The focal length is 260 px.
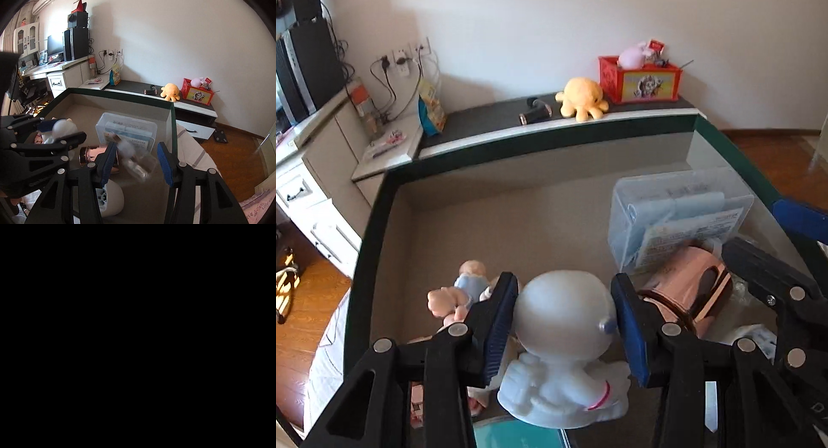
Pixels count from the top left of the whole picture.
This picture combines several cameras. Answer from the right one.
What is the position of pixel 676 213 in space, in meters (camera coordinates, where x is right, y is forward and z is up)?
(0.070, 0.135, 0.005)

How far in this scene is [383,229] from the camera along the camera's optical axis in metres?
0.162

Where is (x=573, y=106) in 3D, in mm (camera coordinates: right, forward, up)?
(76, 912, 444)

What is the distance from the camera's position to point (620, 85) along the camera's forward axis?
943 millimetres

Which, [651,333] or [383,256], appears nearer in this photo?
[651,333]

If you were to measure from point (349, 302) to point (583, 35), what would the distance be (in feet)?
3.998

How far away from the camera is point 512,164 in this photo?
204 mm

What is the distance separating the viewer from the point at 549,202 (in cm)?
21.6

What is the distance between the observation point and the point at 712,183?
0.148m

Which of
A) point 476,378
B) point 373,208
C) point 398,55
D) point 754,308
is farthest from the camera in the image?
point 398,55

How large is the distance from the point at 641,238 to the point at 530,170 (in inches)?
4.42

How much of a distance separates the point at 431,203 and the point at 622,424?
0.215m

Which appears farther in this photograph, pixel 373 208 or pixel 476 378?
pixel 373 208

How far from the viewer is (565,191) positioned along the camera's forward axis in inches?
8.79

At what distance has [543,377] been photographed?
0.283ft

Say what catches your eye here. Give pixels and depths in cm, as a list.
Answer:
- white moulded astronaut figurine [564, 341]: 8.6 cm

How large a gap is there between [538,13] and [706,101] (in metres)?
1.111

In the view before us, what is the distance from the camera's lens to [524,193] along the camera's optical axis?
22.4cm
